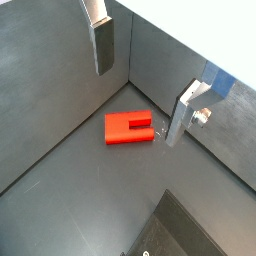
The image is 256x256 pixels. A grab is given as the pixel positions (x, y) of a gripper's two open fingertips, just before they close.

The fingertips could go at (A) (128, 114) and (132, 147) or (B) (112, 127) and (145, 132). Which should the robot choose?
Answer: A

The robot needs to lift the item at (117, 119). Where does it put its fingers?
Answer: [[115, 154], [119, 110]]

